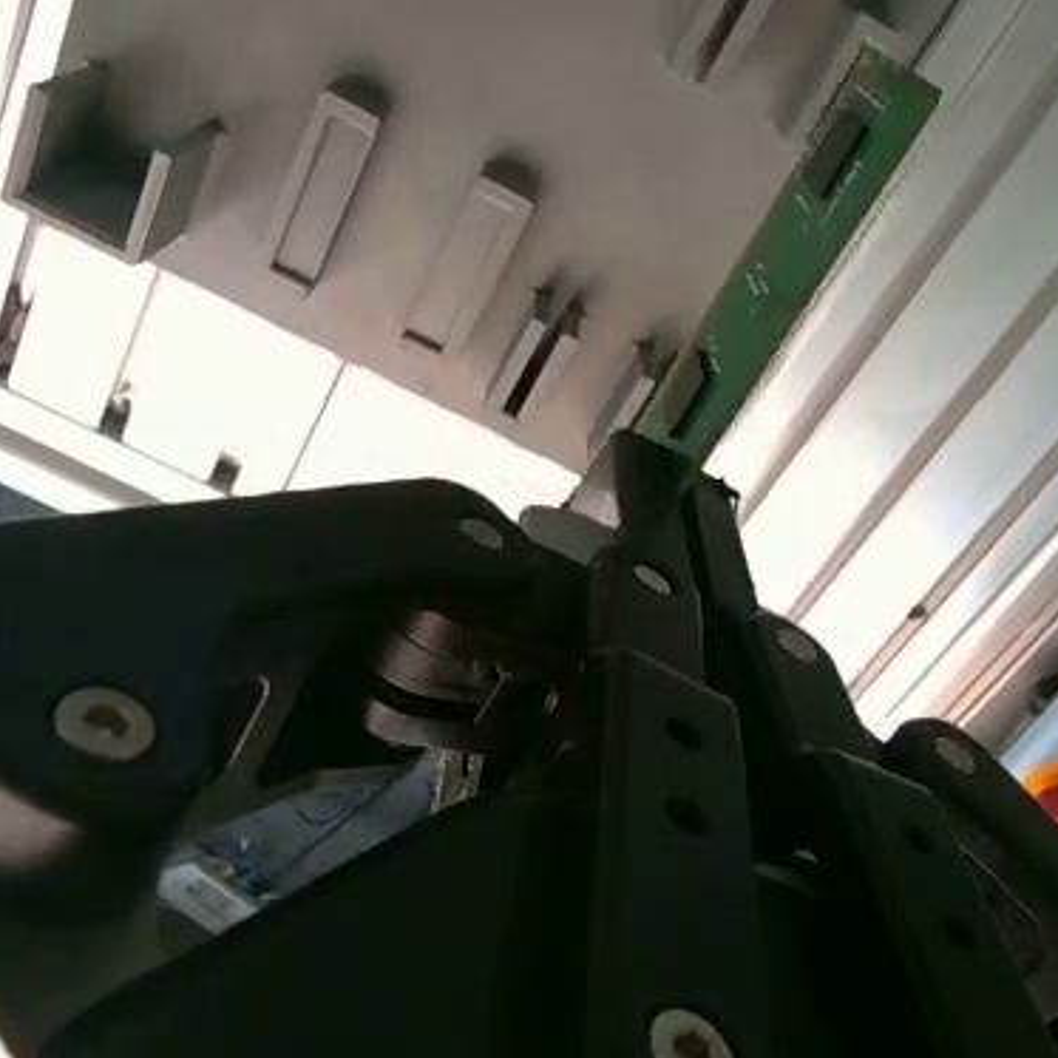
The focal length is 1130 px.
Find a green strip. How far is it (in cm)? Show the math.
Position in the image: (880, 112)
Edges: (674, 444), (904, 70)
Size in pixels = sqrt((904 - 674)**2 + (444 - 70)**2) = 439 px
True size ~ 6.0 cm
Depth = focal length * true size / size in pixels = 1130 * 6.0 / 439 = 15.4 cm
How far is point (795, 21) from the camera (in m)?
0.30
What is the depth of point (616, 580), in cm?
12.0
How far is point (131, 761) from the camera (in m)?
0.07
